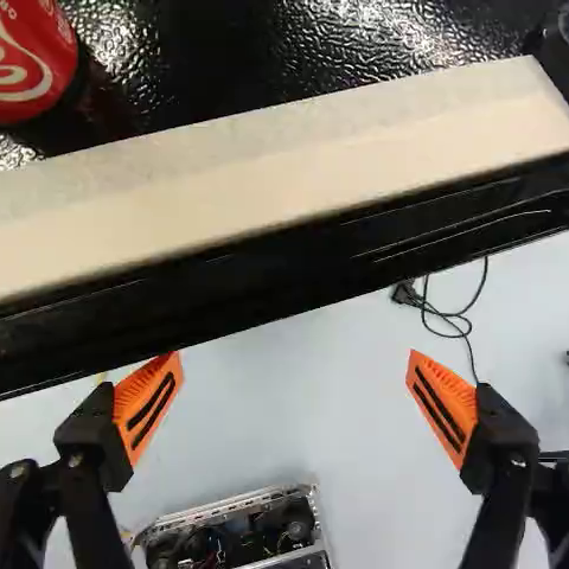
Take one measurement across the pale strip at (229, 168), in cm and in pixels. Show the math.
Actual size ≈ 5.1 cm
Opposite edges: (217, 120), (247, 233)
Size in the image = √((247 - 217)² + (233 - 120)²) = 117 px
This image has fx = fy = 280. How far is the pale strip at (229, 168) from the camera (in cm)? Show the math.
Depth = focal length · actual size / size in the image = 280 · 5.1 / 117 = 12.2 cm
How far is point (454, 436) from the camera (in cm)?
12.8
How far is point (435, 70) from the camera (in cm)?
13.3
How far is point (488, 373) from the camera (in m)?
1.005
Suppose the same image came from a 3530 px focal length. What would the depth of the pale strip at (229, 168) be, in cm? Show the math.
Depth = focal length · actual size / size in the image = 3530 · 5.1 / 117 = 153.9 cm
